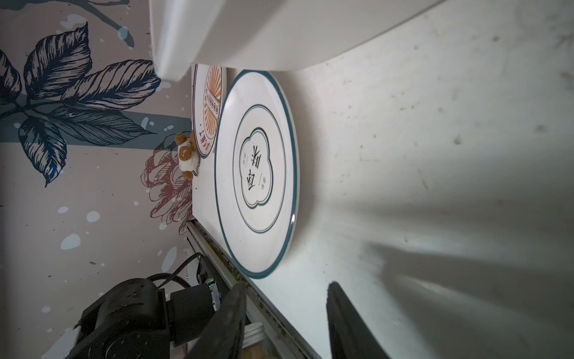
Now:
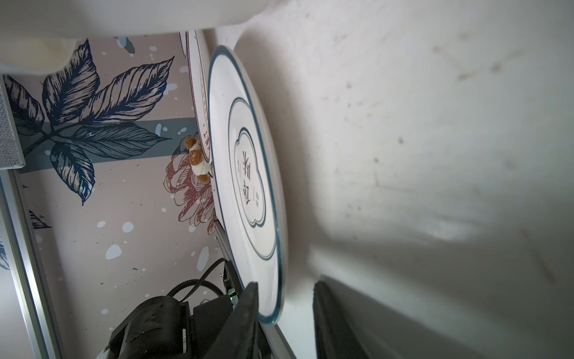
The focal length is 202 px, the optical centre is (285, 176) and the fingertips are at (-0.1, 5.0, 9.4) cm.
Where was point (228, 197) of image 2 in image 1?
[226, 186]
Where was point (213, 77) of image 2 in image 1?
[240, 84]
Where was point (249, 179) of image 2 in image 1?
[257, 168]
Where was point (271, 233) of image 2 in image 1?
[273, 209]
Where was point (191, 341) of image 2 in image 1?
[169, 322]
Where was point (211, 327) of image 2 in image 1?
[191, 311]
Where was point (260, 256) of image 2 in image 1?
[256, 231]
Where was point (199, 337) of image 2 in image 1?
[178, 319]
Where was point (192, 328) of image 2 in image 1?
[170, 311]
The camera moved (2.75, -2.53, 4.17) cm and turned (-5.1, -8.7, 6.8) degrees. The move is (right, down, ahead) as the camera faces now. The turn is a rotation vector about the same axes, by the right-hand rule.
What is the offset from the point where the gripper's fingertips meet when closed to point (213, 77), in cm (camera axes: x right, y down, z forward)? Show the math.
In image 1: (240, 84)
Lens distortion: small
Corrected for the turn = (240, 84) rotated by (5.1, 8.7, -6.8) degrees = (258, 69)
Shift in x = 258 - 213 = 45 px
Pixels from centre = 258 - 285 = -27 px
Depth = (focal length * move right - pixels from centre * move ahead) / shift = (202 * 2.75 - (-27) * 4.17) / 45 = (555.5 - (-112.59)) / 45 = 668.09 / 45 = 14.8 cm
Right of the camera: about -5.3 cm
Down from the camera: about -6.8 cm
Offset = (right, down, depth) - fingertips = (-5.3, -6.8, 14.8) - (-0.1, 5.0, 9.4) = (-5.2, -11.8, 5.4) cm
Would closing now pinch that exact spot? no
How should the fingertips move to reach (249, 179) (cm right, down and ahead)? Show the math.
In image 1: (257, 168)
Lens distortion: small
Corrected for the turn = (257, 168) rotated by (5.1, 8.7, -6.8) degrees = (286, 152)
Shift in x = 286 - 249 = 37 px
Pixels from centre = 286 - 285 = 1 px
Depth = (focal length * move right - pixels from centre * move ahead) / shift = (202 * 2.75 - 1 * 4.17) / 37 = (555.5 - 4.17) / 37 = 551.33 / 37 = 14.9 cm
Right of the camera = (x - centre x) * depth / focal length = (249 - 285) * 14.9 / 202 = -2.7 cm
Down from the camera = (y - centre y) * depth / focal length = (179 - 176) * 14.9 / 202 = 0.2 cm
Offset = (right, down, depth) - fingertips = (-2.7, 0.2, 14.9) - (-0.1, 5.0, 9.4) = (-2.6, -4.8, 5.5) cm
Would closing now pinch that exact spot? no
